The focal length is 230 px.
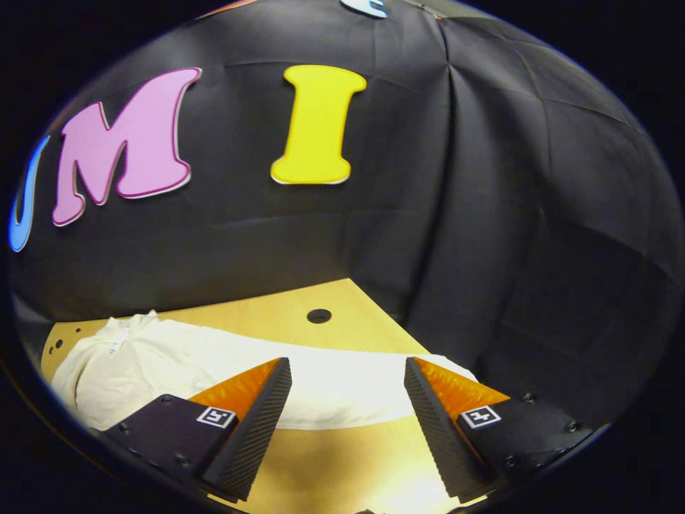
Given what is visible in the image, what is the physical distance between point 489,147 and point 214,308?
774 millimetres

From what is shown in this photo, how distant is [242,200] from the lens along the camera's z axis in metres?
0.371

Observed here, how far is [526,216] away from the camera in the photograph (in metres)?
0.400

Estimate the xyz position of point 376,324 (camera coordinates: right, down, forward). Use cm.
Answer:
(6.3, 14.2, 40.3)

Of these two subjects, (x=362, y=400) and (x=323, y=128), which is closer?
(x=362, y=400)

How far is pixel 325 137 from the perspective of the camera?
371 mm

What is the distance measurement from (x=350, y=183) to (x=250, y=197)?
0.200 meters

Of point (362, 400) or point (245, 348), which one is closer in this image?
point (362, 400)

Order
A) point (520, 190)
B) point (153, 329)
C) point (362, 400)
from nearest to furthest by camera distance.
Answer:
point (362, 400) → point (153, 329) → point (520, 190)

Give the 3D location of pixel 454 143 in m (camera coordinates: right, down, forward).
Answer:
(0.274, -0.316, 0.446)

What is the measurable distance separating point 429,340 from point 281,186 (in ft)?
2.041

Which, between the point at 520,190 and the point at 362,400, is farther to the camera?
the point at 520,190

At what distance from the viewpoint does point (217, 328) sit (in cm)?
38.2

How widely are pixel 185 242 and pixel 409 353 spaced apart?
45.7 cm

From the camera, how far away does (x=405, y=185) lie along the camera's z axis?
1.619ft

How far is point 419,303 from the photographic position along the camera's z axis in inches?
24.59

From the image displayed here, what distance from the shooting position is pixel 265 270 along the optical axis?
46.7 cm

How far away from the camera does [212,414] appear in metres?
0.059

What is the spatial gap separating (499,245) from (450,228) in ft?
0.451

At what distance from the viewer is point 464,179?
46.7cm

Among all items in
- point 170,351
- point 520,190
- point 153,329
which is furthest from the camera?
point 520,190

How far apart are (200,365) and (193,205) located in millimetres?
309

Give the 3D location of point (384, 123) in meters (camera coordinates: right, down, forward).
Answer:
(0.089, -0.321, 0.399)
